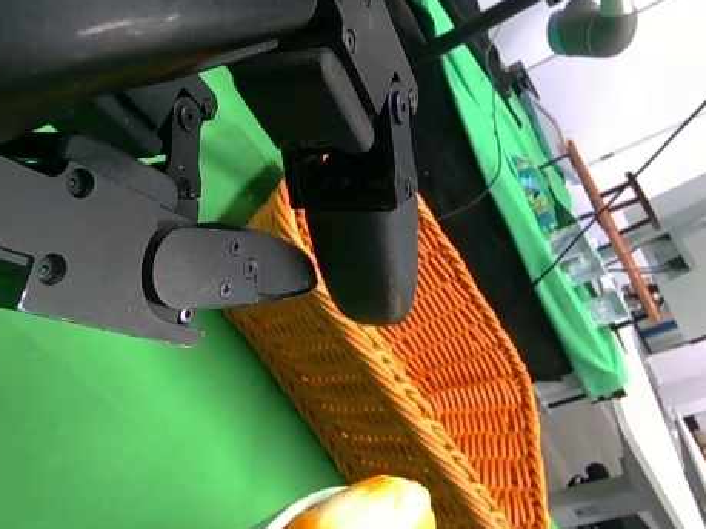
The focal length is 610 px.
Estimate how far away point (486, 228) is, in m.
0.91
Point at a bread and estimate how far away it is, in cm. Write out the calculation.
Pixel: (359, 526)
Endpoints: (297, 516), (434, 516)
Span in pixels = 434 - 297 = 137 px
True span: about 4.7 cm
Depth = focal length * true span / span in pixels = 610 * 4.7 / 137 = 20.9 cm
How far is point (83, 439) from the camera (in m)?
0.24
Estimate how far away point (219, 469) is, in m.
0.29
